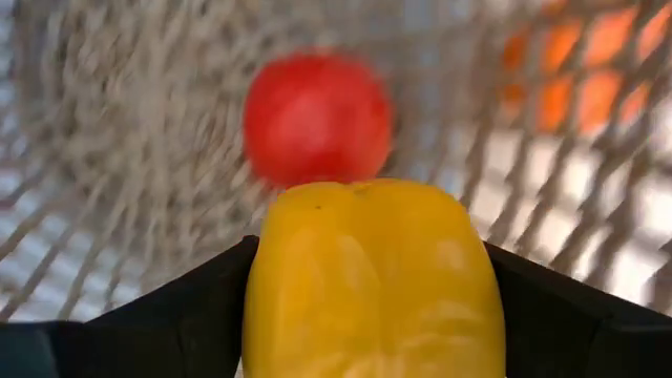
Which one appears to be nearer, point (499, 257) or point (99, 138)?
point (499, 257)

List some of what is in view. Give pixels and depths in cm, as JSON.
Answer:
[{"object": "red apple", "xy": [317, 119], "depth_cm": 14.5}, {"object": "yellow pepper", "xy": [368, 278], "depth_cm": 7.7}]

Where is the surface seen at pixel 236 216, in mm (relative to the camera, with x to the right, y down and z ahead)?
(-64, 18, 226)

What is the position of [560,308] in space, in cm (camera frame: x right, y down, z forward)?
(4.5, 2.3, 6.7)

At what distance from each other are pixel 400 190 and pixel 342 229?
0.02m

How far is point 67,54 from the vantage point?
20.2 cm

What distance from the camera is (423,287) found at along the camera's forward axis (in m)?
0.08

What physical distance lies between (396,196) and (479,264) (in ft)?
0.09

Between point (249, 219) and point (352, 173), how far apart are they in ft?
0.32

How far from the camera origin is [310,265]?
0.256ft

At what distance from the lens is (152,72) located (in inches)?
7.94

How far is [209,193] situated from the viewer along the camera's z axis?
222mm

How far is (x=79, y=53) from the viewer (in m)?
0.20

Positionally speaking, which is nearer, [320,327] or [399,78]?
[320,327]

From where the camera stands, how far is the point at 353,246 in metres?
0.08

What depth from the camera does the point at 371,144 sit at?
0.524ft

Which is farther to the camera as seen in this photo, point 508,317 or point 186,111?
point 186,111
